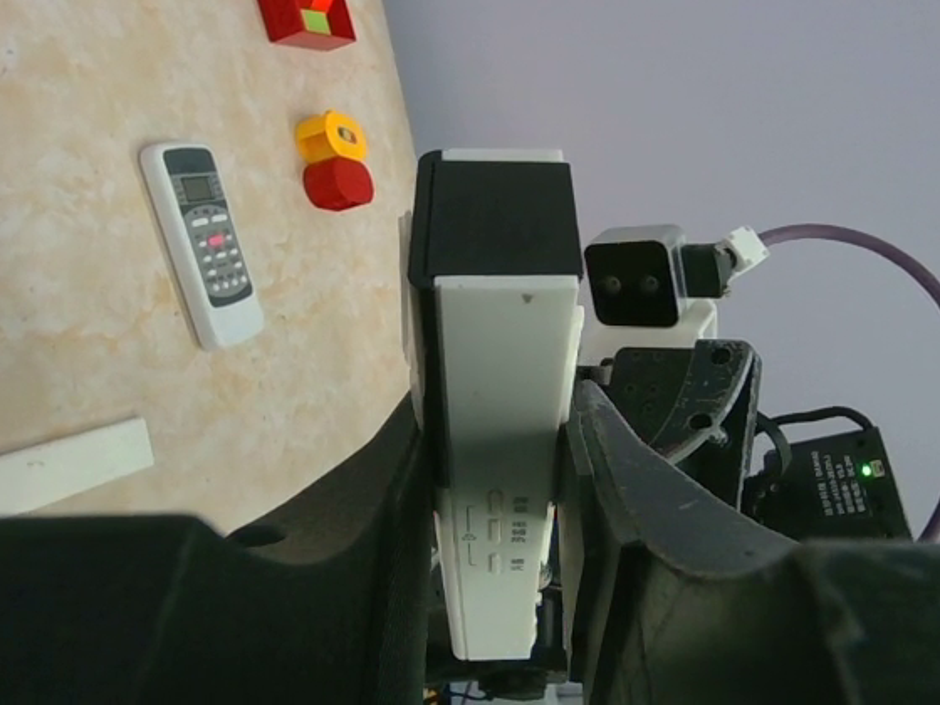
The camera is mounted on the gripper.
Question: Exchanging the remote control with the white bar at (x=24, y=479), does the remote control travel toward the image's right or left side?
Options: left | right
Answer: left

Question: If a pointer landed on the white bar when it was meant for the remote control, which direction would correct it, left or right?
Options: left | right
Answer: right

Question: If the photo were rotated 90 degrees clockwise, which would be further left: the white bar or the remote control?
Options: the remote control | the white bar
Answer: the white bar

Question: Which of the white bar or the remote control would a wiper moving upward from the image's bottom border reach sooner?
Options: the remote control | the white bar
Answer: the white bar

